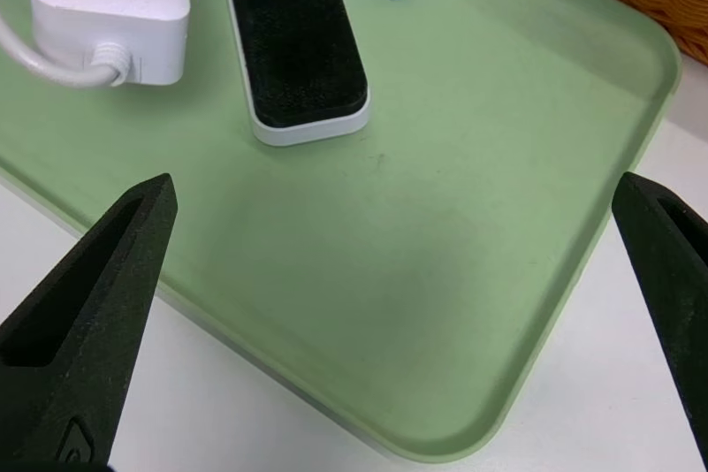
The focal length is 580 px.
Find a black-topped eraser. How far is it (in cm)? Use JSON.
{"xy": [305, 74], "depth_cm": 26.9}
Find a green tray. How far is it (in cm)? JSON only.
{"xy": [379, 247], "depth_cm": 27.4}
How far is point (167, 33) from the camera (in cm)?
22.6
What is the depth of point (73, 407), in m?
0.072
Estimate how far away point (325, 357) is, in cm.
25.5
